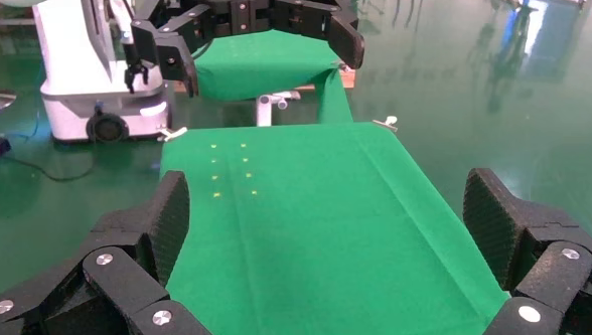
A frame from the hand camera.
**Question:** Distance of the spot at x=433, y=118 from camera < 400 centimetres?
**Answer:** yep

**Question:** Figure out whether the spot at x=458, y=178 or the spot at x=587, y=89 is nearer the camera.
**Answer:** the spot at x=458, y=178

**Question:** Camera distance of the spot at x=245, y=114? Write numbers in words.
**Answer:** two hundred twenty-two centimetres

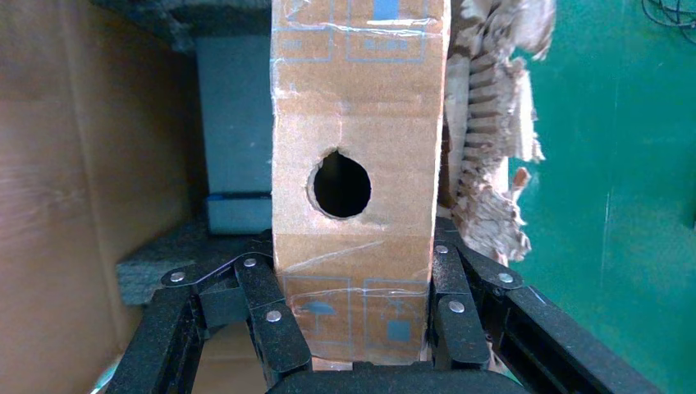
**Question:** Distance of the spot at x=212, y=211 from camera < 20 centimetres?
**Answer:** nope

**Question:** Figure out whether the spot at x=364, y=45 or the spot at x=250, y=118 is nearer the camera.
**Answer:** the spot at x=364, y=45

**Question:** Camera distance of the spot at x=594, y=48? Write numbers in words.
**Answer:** thirty-three centimetres

